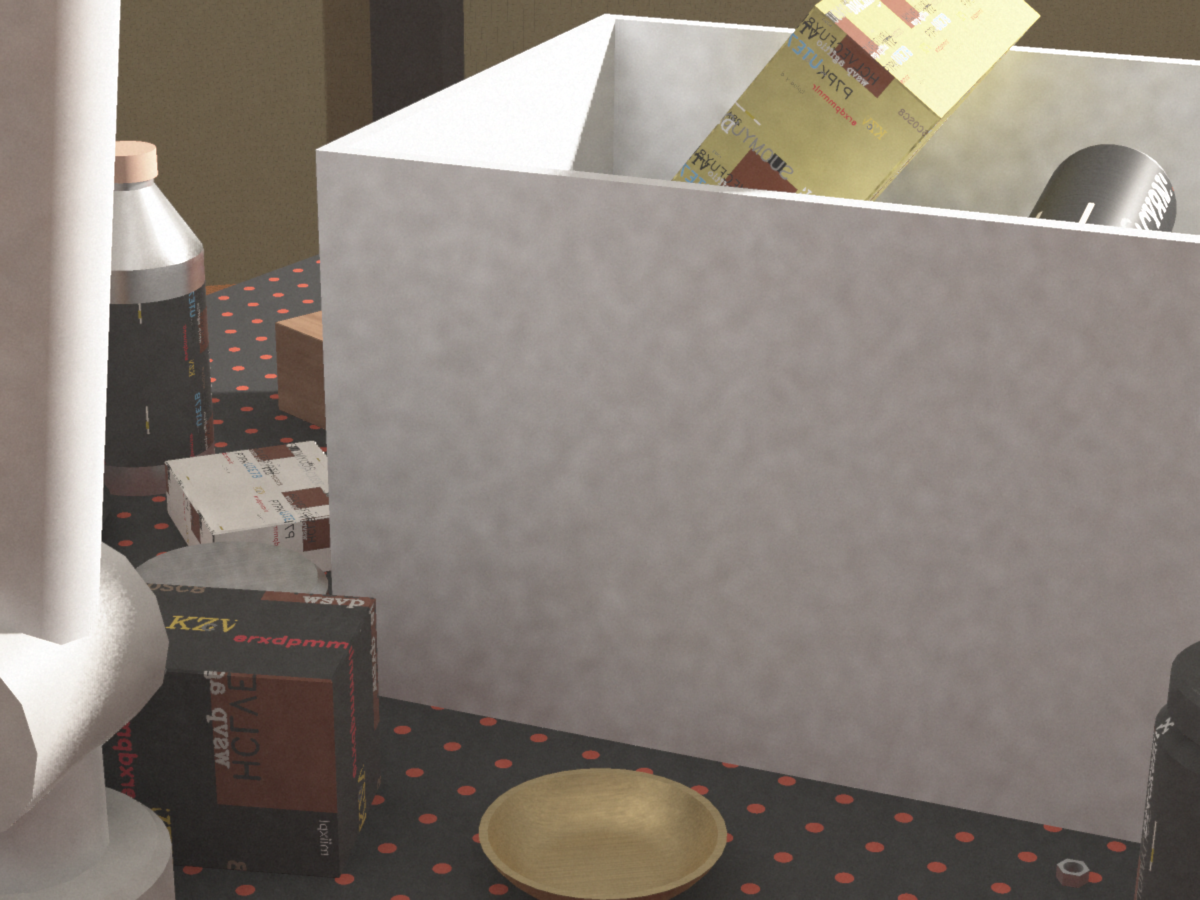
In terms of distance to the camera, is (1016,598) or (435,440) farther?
(435,440)

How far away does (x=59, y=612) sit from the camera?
650 mm

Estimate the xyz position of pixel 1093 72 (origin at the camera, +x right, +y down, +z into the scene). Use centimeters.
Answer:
(22.1, -16.9, 98.1)

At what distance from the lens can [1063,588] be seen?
0.755m

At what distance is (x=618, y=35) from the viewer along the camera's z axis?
1.055m

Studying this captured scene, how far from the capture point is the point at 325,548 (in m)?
0.979

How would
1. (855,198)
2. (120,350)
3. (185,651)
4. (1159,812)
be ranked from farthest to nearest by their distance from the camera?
1. (120,350)
2. (855,198)
3. (185,651)
4. (1159,812)

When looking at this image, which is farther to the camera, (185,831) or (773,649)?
(773,649)

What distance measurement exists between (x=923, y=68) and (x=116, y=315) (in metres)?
0.423

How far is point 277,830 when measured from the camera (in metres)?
0.746

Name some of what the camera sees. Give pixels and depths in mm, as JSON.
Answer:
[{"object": "bowl", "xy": [602, 836], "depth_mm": 771}, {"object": "bottle", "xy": [153, 334], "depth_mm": 1037}]

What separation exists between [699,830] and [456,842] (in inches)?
3.40

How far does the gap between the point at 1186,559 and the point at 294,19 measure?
3409 millimetres

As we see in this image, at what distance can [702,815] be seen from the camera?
0.762m

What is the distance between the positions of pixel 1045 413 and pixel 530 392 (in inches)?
7.39

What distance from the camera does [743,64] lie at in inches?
40.86

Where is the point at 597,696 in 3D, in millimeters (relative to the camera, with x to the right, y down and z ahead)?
(-1, 94, 838)

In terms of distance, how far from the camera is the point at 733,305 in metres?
0.763
